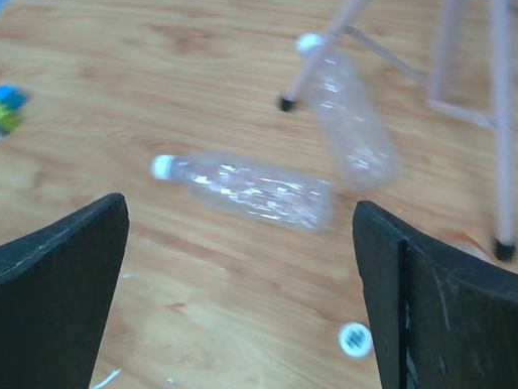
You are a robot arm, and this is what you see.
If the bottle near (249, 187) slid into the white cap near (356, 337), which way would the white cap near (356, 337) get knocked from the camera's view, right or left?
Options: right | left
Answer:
right
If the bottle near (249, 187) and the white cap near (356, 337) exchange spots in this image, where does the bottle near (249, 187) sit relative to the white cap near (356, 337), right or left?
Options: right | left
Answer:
right
